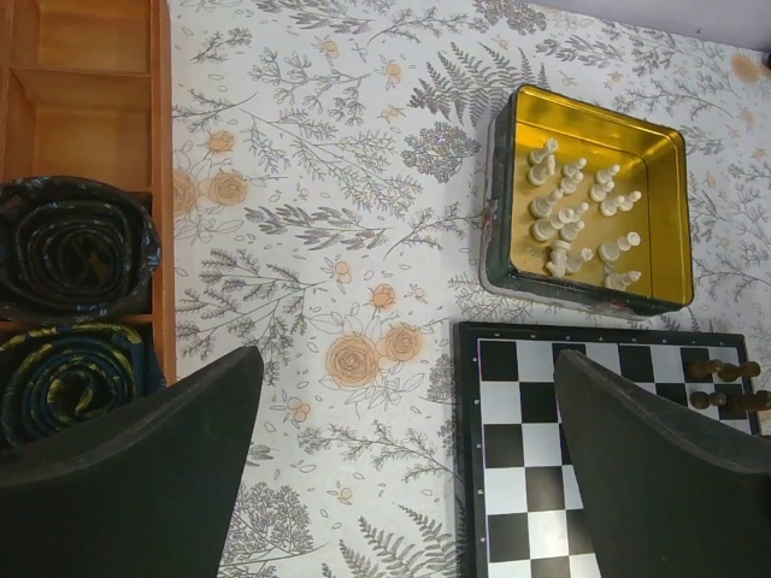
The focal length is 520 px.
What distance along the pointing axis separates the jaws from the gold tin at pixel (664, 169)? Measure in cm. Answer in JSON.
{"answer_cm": 31.7}
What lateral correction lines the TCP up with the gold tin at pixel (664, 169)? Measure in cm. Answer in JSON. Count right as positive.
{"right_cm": 23.1}
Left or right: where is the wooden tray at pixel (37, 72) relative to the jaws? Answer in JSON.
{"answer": "left"}
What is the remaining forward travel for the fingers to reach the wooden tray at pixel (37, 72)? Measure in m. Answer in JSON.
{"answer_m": 0.238}
